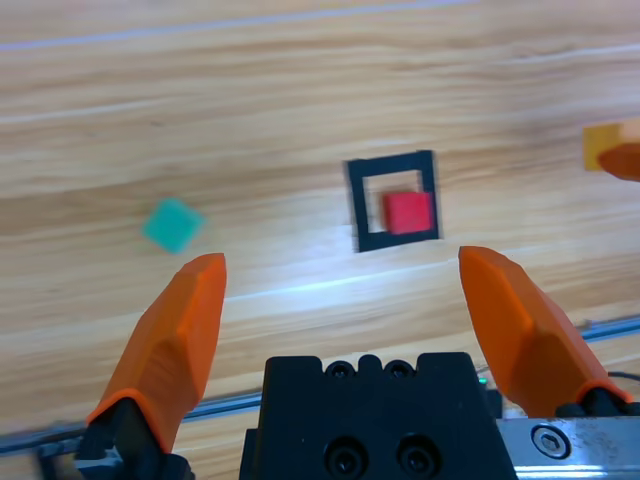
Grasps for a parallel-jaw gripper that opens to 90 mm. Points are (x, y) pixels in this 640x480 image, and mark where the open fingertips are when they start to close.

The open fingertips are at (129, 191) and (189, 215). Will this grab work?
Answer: No

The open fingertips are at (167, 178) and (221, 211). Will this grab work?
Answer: No

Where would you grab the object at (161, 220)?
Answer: [[150, 209], [205, 239]]

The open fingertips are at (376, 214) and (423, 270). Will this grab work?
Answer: No

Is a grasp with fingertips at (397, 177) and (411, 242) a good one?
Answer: Yes

